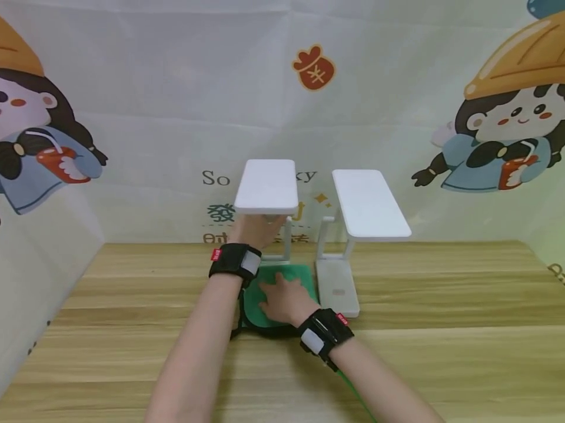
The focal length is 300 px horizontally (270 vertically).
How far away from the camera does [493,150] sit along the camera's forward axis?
21.61 inches

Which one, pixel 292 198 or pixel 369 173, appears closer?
pixel 292 198

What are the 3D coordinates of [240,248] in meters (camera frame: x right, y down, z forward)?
(-0.056, 0.056, 0.412)

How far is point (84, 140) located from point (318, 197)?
436 millimetres

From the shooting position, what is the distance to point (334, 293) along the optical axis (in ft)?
1.919

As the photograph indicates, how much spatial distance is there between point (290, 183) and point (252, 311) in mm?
287

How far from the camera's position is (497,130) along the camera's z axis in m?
0.509

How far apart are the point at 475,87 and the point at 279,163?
0.332 m

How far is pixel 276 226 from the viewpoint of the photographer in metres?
0.512

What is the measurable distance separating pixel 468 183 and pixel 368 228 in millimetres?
387

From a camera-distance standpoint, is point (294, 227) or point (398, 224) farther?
point (294, 227)

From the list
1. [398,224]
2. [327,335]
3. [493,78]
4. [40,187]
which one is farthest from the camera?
[40,187]

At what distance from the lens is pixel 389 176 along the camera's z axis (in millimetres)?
572

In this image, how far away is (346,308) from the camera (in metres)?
0.552

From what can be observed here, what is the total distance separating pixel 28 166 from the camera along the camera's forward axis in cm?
52.4

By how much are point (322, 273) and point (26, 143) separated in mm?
590

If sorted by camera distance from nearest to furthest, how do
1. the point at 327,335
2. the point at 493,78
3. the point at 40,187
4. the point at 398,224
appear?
the point at 398,224
the point at 327,335
the point at 493,78
the point at 40,187

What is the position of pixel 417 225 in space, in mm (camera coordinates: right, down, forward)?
(310, 36, 695)

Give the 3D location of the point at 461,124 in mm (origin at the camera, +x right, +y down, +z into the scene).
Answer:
(295, -160, 496)

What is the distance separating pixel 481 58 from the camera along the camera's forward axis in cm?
43.8

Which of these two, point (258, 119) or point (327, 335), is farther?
point (258, 119)

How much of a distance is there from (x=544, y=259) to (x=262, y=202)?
698 millimetres

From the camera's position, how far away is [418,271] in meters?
0.654
